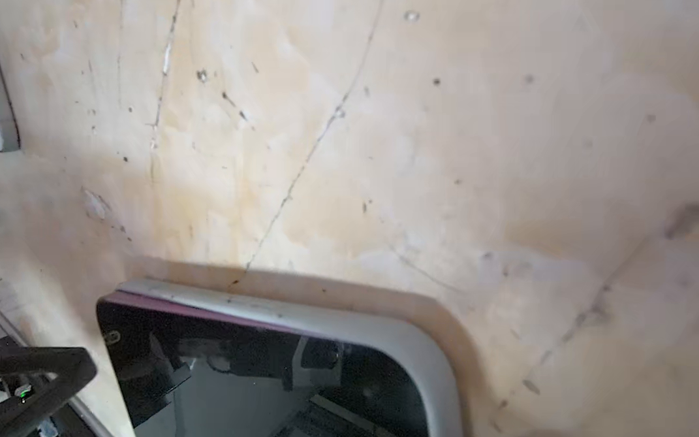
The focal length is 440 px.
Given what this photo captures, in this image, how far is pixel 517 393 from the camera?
0.271 ft

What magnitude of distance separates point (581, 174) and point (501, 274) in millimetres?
21

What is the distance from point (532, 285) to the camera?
7.6 centimetres

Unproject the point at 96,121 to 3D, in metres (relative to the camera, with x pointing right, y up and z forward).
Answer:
(-0.095, 0.033, 0.164)

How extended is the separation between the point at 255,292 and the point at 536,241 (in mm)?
82

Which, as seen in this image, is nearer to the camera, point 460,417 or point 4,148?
point 460,417

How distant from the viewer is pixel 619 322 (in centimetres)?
6.9

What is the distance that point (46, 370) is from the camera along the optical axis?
0.192m

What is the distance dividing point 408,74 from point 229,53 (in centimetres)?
5.1

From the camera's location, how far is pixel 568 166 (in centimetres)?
6.8

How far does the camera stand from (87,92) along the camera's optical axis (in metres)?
0.163

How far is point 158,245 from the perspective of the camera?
0.159 metres

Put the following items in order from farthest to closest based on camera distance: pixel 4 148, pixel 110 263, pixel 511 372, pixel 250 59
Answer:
pixel 4 148 → pixel 110 263 → pixel 250 59 → pixel 511 372

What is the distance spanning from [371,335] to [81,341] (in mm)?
237

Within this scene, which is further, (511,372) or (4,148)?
(4,148)

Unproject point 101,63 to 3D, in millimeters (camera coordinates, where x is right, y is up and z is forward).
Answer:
(-84, 49, 150)

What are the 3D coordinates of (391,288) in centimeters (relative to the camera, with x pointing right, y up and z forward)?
(0.9, -1.4, 9.6)

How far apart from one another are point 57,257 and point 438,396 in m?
0.238

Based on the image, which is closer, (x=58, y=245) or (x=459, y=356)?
(x=459, y=356)

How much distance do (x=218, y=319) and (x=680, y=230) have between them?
103 mm

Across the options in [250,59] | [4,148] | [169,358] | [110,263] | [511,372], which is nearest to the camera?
[511,372]

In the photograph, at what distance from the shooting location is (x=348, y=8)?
0.279 ft

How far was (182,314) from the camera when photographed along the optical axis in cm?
13.0
